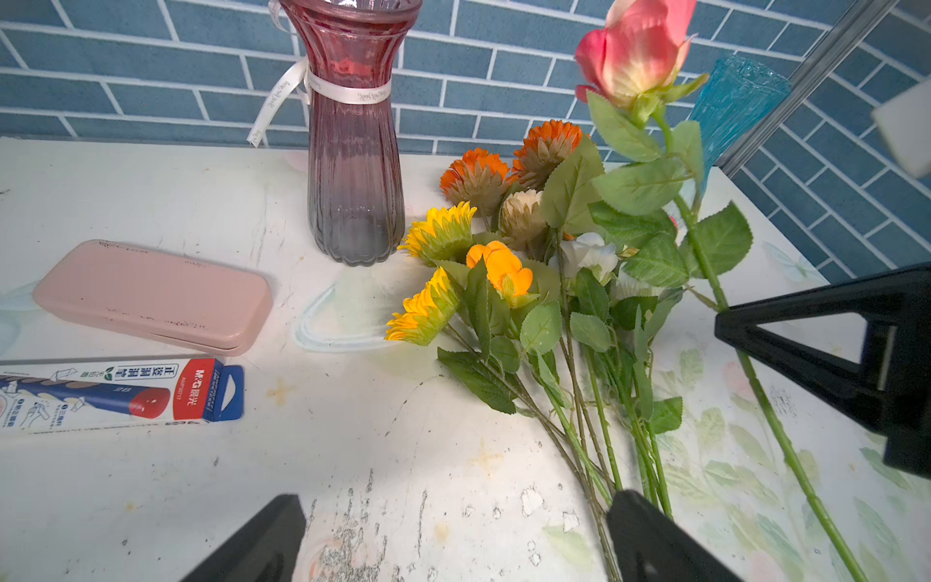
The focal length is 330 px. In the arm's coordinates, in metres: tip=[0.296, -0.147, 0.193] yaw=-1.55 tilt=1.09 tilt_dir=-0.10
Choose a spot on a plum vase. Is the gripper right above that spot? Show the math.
Plum vase: at (356, 167)
Where the gripper would land: (402, 532)
Offset right in the picture ≈ -0.071 m
Offset up in the picture ≈ 0.243 m
Picture right, in the arm's axes = (cos(yaw), sin(yaw)) = (cos(-1.55), sin(-1.55)) = (0.021, -1.000)
Picture up, in the arm's axes = (-sin(yaw), cos(yaw)) = (1.000, 0.021)
Move = offset right × picture right + offset up × picture up = -0.071 × (0.021, -1.000) + 0.243 × (1.000, 0.021) = (0.242, 0.076) m
Target = tip + move = (0.296, -0.147) + (0.242, 0.076) = (0.538, -0.071) m
Distance to move = √(0.242² + 0.076²) = 0.254 m
Lined up (within 0.02 m)? 0.254 ≥ 0.02, so no
